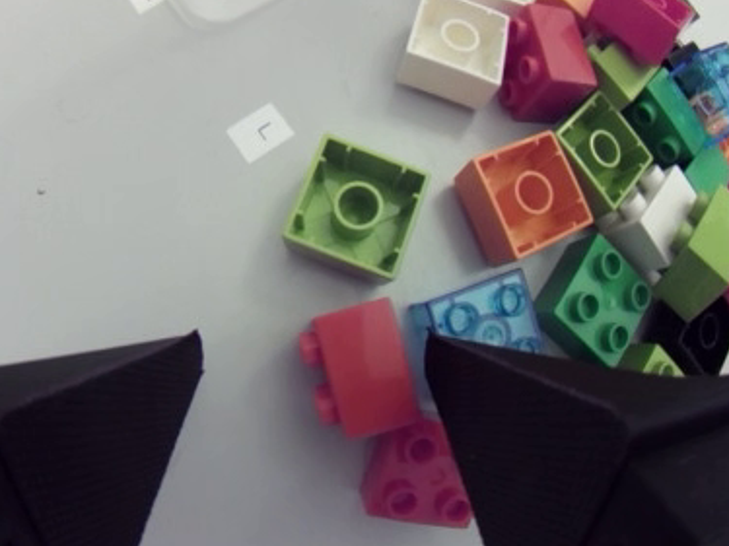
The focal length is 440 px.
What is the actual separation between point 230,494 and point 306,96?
0.135 metres

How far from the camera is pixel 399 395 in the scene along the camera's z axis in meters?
0.102

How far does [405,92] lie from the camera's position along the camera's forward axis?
14.4 centimetres

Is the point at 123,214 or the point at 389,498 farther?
the point at 123,214

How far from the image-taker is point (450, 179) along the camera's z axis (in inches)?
5.61

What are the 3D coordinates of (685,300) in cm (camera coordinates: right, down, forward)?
(10.6, 1.2, 11.7)

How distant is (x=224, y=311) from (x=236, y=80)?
0.261ft

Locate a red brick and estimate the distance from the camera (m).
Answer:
(368, 370), 0.102 m

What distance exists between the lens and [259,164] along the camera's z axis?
0.136 metres

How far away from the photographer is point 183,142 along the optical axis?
134 mm

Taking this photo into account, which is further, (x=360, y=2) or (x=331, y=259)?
(x=360, y=2)

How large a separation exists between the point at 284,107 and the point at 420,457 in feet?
0.385

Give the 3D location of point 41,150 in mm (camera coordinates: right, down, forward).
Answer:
(-119, -43, 127)

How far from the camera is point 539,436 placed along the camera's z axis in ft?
0.187

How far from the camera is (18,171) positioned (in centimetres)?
12.5

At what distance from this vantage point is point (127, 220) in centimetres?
12.9

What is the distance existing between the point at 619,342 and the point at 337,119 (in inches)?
4.68
